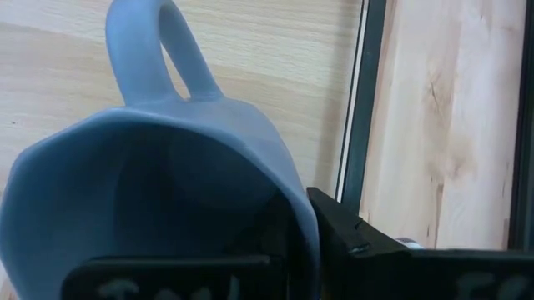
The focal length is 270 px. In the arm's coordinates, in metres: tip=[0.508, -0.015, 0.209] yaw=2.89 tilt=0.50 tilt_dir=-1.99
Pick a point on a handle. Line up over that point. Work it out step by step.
Handle: at (145, 22)
Going straight down, the gripper lands at: (259, 192)
Offset right in the picture ~ -0.050 m
Offset up in the picture ~ 0.052 m
Picture right, in the arm's axes = (cos(yaw), sin(yaw)) = (cos(2.89), sin(2.89)) = (-0.969, 0.249)
Picture up, in the arm's axes = (-sin(yaw), cos(yaw)) = (-0.249, -0.969)
Move = offset right * picture right + offset up * picture up = -0.050 * (-0.969, 0.249) + 0.052 * (-0.249, -0.969) = (0.036, -0.063) m
Goal = tip + move = (0.508, -0.015) + (0.036, -0.063) = (0.544, -0.078) m
Length of the move = sqrt(0.036**2 + (-0.063)**2) = 0.073 m
Lined up already (within 0.02 m)? 0.073 >= 0.02, so no
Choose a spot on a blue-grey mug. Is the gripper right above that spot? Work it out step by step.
Blue-grey mug: at (147, 182)
Going straight down, the gripper lands at: (259, 192)
Offset right in the picture ~ -0.063 m
Offset up in the picture ~ 0.005 m
Picture right, in the arm's axes = (cos(yaw), sin(yaw)) = (cos(2.89), sin(2.89)) = (-0.969, 0.249)
Picture up, in the arm's axes = (-sin(yaw), cos(yaw)) = (-0.249, -0.969)
Move = offset right * picture right + offset up * picture up = -0.063 * (-0.969, 0.249) + 0.005 * (-0.249, -0.969) = (0.060, -0.021) m
Goal = tip + move = (0.508, -0.015) + (0.060, -0.021) = (0.568, -0.036) m
Length of the move = sqrt(0.060**2 + (-0.021)**2) = 0.064 m
Lined up (within 0.02 m)? 0.064 >= 0.02, so no
